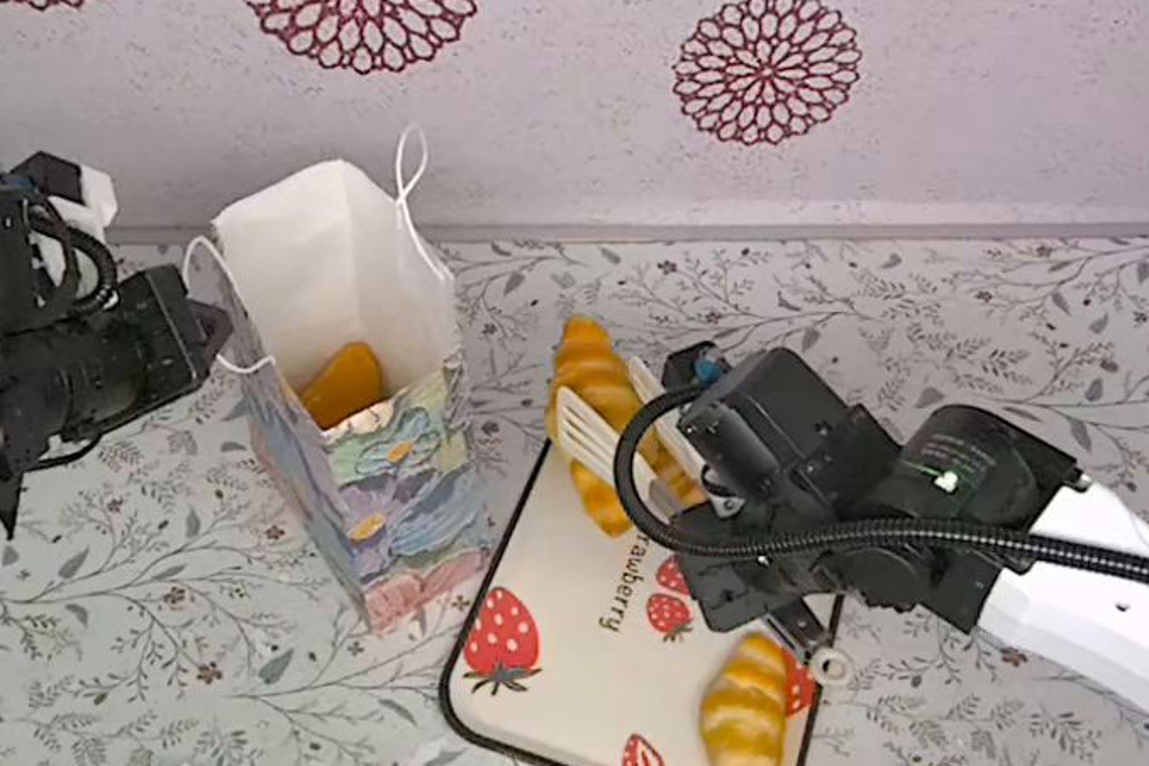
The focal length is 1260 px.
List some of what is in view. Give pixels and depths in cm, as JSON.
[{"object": "striped croissant bread", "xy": [744, 707], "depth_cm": 89.0}, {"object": "bread inside bag", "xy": [349, 377], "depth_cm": 104.2}, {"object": "floral paper bag", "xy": [336, 299], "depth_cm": 102.1}]
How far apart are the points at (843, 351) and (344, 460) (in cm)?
54.5
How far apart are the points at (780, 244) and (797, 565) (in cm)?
68.8
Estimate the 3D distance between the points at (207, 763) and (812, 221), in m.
0.765
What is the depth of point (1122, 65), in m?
1.146
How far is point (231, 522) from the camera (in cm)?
103.9
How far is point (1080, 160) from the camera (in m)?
1.237
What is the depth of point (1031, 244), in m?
1.241
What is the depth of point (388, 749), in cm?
91.5
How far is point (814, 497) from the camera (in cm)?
54.7
